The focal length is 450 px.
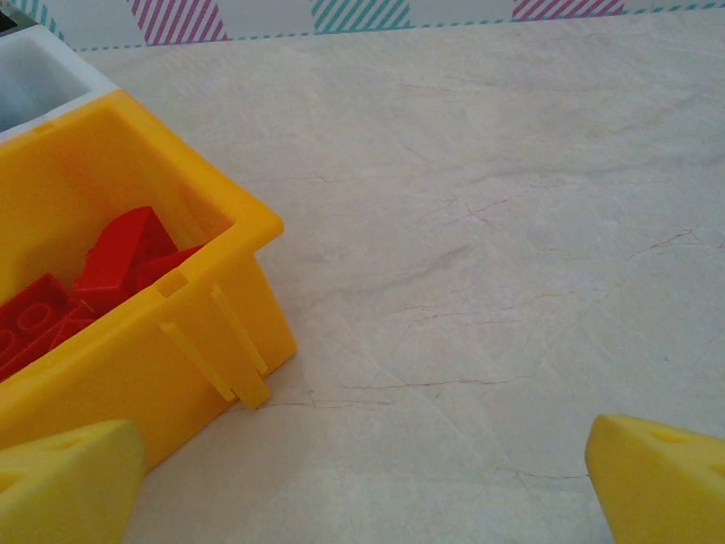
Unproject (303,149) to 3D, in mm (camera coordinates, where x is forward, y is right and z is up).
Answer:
(281, -34, 79)

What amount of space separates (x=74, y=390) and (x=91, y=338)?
0.014 m

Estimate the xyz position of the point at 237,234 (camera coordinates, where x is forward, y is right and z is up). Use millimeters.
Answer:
(125, -34, 11)

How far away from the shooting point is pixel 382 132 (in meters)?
0.282

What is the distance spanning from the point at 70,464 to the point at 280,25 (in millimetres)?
426

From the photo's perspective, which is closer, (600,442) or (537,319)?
(600,442)

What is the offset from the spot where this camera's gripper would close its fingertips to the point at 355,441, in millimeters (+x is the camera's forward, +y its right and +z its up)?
(70, -2, -26)

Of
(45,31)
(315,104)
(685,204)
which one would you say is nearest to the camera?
(685,204)

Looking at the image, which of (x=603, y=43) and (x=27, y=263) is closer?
(x=27, y=263)

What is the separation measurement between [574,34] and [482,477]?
13.12 inches

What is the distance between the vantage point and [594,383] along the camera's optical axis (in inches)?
6.49

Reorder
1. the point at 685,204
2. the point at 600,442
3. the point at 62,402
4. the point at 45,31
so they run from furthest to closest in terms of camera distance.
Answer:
the point at 45,31
the point at 685,204
the point at 62,402
the point at 600,442

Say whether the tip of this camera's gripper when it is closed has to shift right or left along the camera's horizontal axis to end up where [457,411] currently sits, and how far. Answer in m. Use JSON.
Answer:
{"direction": "right", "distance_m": 0.036}

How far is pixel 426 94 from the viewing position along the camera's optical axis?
0.996ft

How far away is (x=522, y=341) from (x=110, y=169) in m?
0.189

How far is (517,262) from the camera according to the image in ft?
0.671

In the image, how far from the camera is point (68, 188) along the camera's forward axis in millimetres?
188

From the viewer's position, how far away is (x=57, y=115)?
189 mm

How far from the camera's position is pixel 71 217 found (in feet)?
0.637

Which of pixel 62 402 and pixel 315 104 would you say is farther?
pixel 315 104

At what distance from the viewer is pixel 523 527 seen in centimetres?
13.9

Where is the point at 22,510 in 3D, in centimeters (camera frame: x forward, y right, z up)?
(6.2, -4.7, -3.3)

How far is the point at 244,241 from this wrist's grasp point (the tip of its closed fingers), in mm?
63

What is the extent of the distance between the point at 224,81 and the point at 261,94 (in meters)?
0.044

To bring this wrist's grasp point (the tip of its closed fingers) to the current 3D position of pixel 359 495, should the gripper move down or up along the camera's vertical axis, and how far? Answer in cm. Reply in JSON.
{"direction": "down", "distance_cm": 4.0}

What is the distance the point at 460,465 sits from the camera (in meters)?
0.153

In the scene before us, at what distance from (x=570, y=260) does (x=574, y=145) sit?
3.45 inches
